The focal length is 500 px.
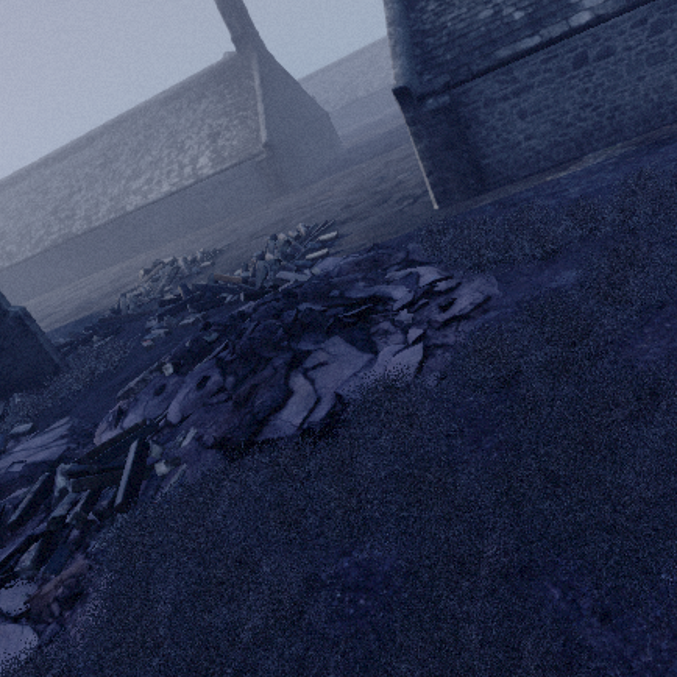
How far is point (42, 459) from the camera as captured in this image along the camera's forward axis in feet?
31.7

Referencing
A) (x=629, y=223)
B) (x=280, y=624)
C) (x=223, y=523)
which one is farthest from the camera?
(x=629, y=223)

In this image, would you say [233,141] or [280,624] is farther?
[233,141]

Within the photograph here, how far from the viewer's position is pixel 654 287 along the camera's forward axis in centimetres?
560

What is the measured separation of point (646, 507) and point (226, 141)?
33193mm

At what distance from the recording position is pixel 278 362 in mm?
7872

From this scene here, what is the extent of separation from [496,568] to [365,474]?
157cm

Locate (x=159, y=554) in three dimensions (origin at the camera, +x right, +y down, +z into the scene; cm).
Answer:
(-188, 230, 572)

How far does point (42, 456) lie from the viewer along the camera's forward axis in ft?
32.1

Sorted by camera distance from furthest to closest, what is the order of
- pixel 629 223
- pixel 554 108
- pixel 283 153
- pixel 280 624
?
pixel 283 153, pixel 554 108, pixel 629 223, pixel 280 624

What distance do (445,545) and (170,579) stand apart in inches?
110

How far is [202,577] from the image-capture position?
4.84 meters

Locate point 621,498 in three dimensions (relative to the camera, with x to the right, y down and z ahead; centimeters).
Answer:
(203, 114, 344)

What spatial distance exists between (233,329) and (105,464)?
331 cm

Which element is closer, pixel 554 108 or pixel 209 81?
pixel 554 108

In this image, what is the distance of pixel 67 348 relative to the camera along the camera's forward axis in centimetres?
1660

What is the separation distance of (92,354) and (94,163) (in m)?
29.3

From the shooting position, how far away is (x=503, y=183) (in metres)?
12.8

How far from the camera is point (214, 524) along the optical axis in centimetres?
553

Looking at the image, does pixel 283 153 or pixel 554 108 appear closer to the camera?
pixel 554 108

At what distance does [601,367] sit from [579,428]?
1.05 meters

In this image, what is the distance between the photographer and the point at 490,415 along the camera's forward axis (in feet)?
16.1

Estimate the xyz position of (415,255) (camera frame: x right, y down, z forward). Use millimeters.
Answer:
(1662, -1781, 10358)
